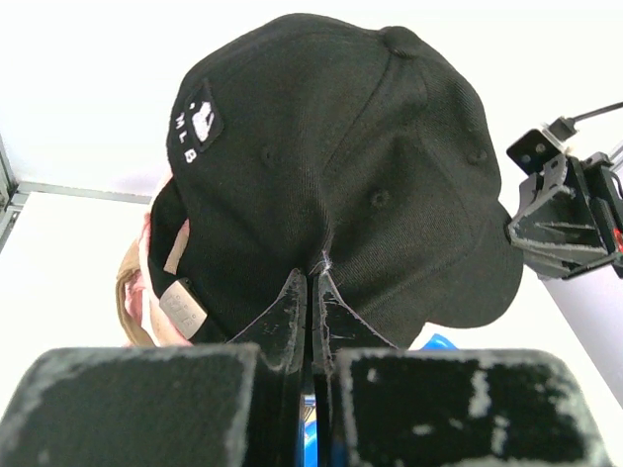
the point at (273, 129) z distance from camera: 15.6 centimeters
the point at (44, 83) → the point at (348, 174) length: 60.4 centimeters
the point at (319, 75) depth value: 15.8 centimeters
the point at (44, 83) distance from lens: 56.5 centimeters
